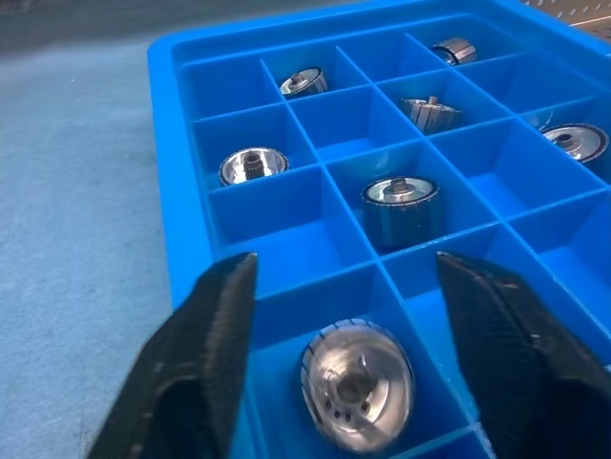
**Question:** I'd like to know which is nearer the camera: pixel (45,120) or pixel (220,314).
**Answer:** The closer one is pixel (220,314).

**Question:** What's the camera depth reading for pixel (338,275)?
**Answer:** Roughly 5.1 inches.

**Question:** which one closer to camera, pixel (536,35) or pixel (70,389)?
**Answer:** Pixel (70,389) is nearer the lens.

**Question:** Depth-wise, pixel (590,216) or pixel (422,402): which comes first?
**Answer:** Pixel (422,402), I think.

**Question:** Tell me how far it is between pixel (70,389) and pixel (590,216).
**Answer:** About 8.7 inches.

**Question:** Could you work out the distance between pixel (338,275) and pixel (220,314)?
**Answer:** My estimate is 2.5 inches.

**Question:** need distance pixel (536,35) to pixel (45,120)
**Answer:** I get 13.4 inches.

